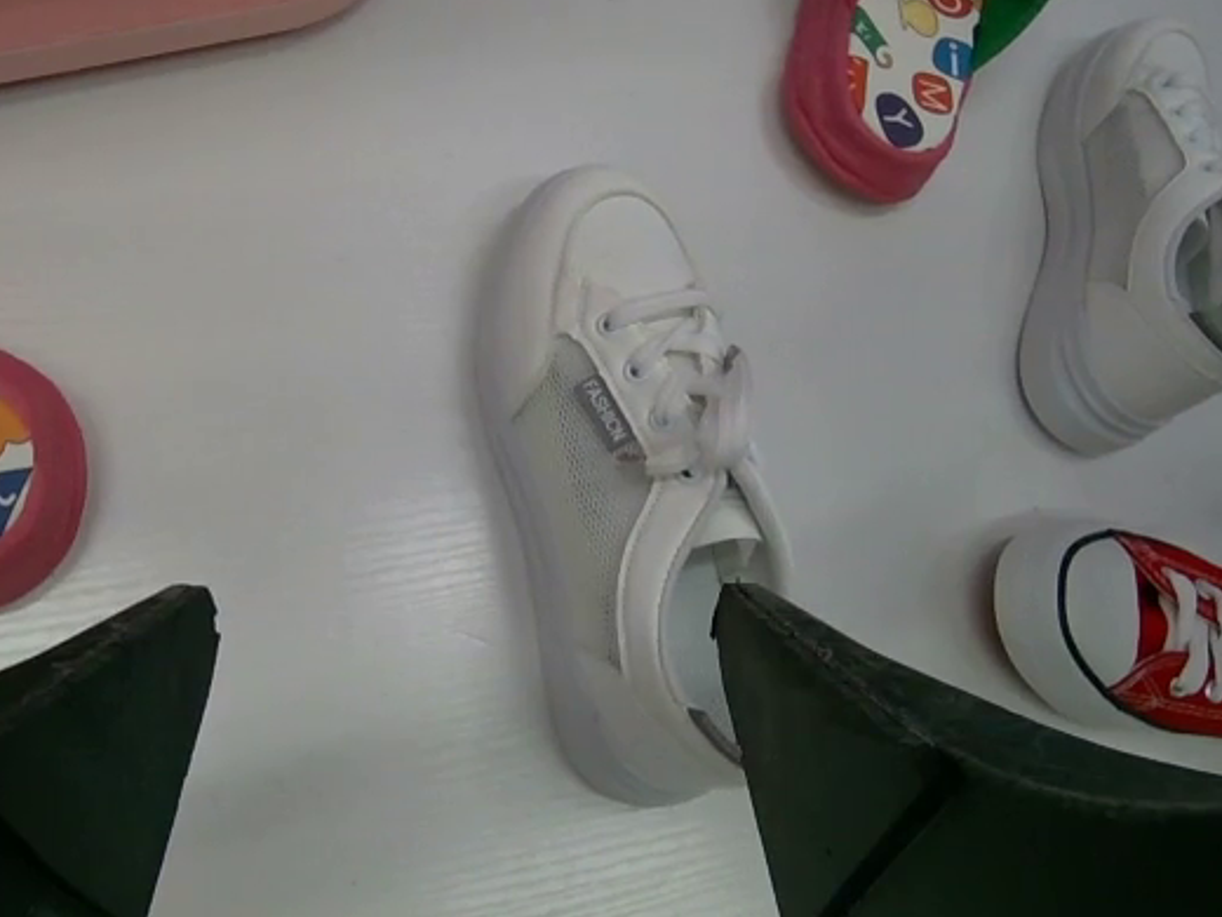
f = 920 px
At full length, the white sneaker at (x=616, y=389) measures close to 224 millimeters.
